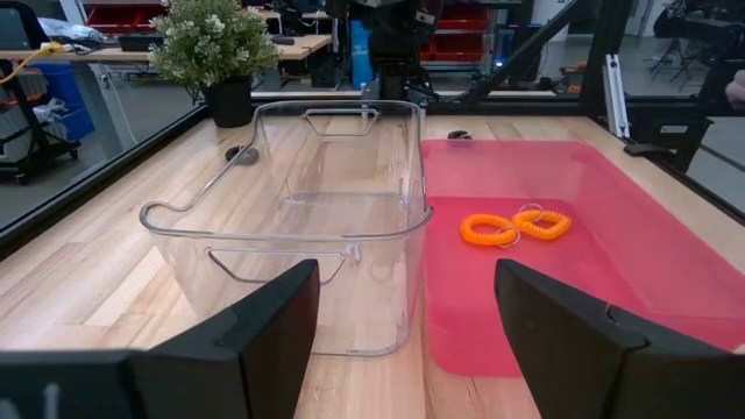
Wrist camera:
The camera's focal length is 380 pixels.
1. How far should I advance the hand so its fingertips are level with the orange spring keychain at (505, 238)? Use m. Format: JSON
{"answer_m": 0.240}
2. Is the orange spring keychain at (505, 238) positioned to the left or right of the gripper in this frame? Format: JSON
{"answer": "right"}
